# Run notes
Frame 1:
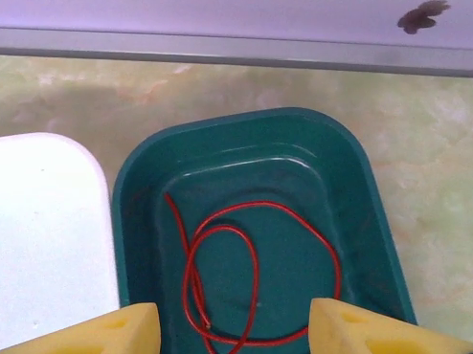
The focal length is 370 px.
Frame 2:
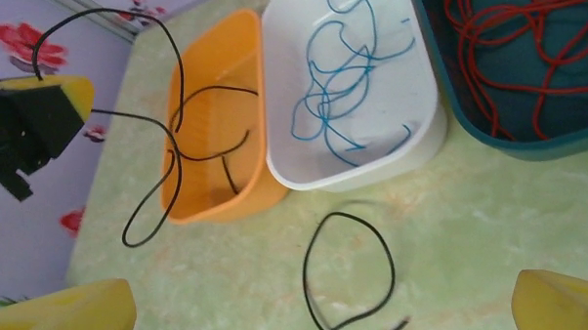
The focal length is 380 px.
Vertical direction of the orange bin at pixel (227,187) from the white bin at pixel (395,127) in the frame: down
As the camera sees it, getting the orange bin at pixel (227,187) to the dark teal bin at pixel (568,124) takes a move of 289 millimetres to the right, 67 millimetres up and 186 millimetres back.
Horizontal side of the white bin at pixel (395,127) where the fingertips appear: left
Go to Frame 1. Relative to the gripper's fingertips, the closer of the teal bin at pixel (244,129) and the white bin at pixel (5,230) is the teal bin.
